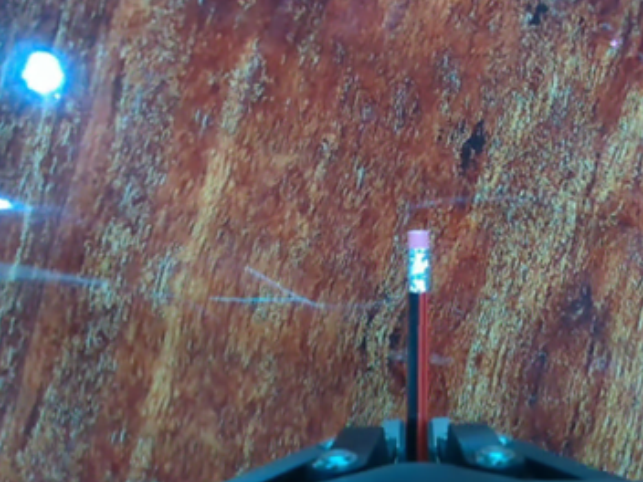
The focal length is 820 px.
> Quick one: depth of point [245, 181]?
31.3 cm
> What distance is point [512, 302] from the camera at?
30.2 cm
> Need depth of point [75, 146] from the camera.
32.1 cm
> Let me check the distance from point [245, 181] to point [335, 377].
8.0 cm
> what is distance of point [145, 234] to the camera
31.8 cm
> Work out how far point [249, 402] is from the camera's viewpoint.
31.5 cm
> How far does point [335, 377] lie from the point of view of this shot?
31.1 cm
> How far is it from point [559, 17] over to point [145, 234]?
17.4 cm
